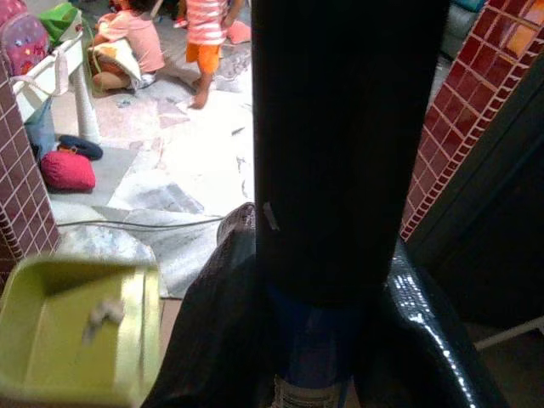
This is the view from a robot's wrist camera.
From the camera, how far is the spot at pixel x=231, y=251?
~0.068 meters
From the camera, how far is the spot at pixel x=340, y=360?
~0.068 meters
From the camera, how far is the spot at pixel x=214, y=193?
~1.221 meters
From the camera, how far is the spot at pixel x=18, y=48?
~0.789 meters
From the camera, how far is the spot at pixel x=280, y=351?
~0.067 meters
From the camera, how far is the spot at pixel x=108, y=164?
~1.219 meters
